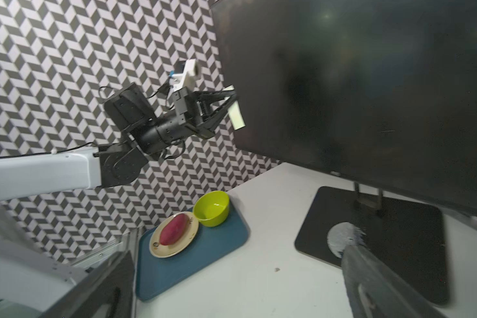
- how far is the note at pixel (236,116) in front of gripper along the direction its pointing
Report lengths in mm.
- ~318 mm.
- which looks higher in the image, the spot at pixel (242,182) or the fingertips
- The spot at pixel (242,182).
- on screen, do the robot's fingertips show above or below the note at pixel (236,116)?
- Below.
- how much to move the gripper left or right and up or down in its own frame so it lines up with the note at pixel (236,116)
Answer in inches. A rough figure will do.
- Right 1 in and down 3 in.
